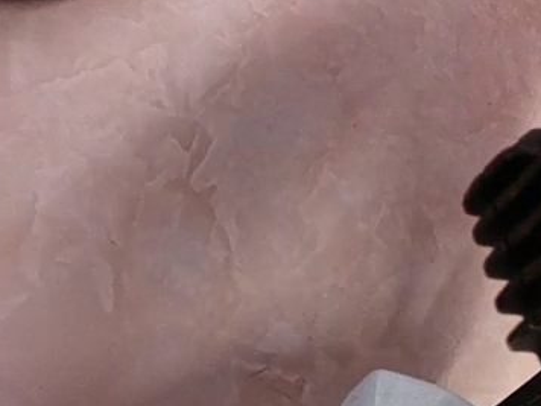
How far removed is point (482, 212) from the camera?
66 millimetres

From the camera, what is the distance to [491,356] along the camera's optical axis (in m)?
0.211

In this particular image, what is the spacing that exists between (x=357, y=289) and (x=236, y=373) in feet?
0.193

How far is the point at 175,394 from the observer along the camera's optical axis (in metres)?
0.167

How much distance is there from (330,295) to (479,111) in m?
0.140

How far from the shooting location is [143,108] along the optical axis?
0.205 m

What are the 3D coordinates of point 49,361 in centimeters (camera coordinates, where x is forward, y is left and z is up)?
(15.9, 7.2, -4.9)

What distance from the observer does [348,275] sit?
205mm

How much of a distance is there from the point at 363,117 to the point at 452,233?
0.065m

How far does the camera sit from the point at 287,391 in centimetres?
17.9

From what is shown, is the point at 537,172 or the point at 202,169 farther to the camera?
the point at 202,169

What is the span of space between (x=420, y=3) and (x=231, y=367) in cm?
22.7

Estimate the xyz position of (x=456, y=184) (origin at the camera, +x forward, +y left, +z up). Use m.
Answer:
(0.242, -0.087, 0.009)

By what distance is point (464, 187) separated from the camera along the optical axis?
0.243 metres

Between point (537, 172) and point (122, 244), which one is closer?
point (537, 172)

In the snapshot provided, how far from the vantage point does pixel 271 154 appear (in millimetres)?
215

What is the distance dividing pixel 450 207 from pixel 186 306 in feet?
0.420

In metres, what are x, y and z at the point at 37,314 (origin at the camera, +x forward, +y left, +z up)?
(0.163, 0.077, -0.035)

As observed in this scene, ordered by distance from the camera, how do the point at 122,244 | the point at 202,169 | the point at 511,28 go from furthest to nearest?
the point at 511,28 > the point at 202,169 > the point at 122,244

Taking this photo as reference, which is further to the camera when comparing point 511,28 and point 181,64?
point 511,28

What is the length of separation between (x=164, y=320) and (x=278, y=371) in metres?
0.044

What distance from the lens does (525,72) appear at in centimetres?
29.9

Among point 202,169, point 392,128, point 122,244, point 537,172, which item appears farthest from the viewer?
point 392,128
